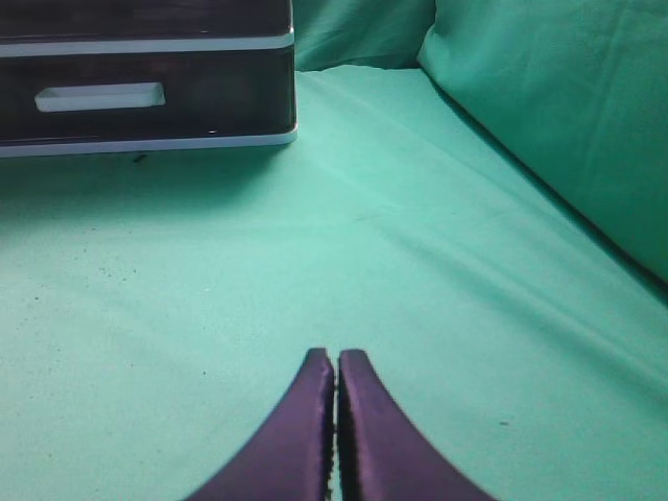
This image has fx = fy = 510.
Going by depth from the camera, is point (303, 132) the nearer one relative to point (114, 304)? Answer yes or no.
no
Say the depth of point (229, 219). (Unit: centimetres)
around 39.0 centimeters
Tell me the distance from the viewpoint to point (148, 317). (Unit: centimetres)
around 30.6 centimeters
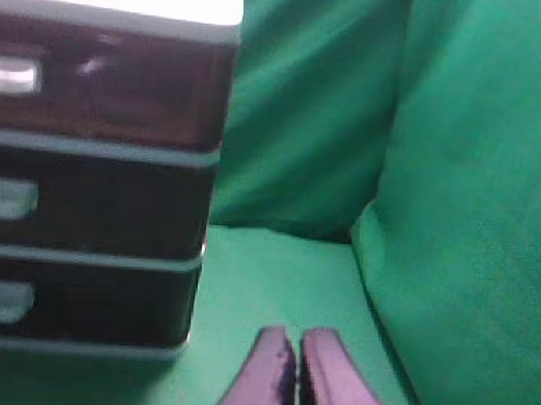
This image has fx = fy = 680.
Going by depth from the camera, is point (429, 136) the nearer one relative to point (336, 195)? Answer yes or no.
yes
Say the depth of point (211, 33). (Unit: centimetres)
around 38.0 centimeters
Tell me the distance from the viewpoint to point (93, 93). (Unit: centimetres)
around 39.9 centimeters
